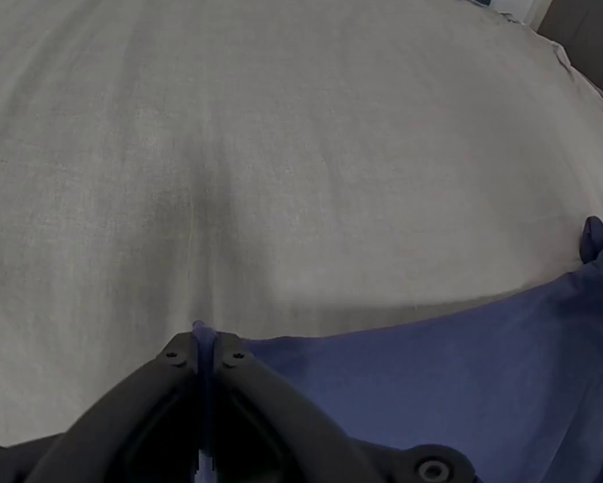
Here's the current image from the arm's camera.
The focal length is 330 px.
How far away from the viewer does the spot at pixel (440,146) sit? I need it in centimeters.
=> 30.5 centimeters.
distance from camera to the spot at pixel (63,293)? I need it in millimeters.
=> 153 millimeters.
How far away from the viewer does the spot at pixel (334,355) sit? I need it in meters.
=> 0.184 meters.
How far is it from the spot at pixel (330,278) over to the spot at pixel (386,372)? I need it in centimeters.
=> 6.9 centimeters.
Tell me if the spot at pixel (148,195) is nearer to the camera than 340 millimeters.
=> Yes.
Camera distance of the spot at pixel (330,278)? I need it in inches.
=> 8.3 inches.
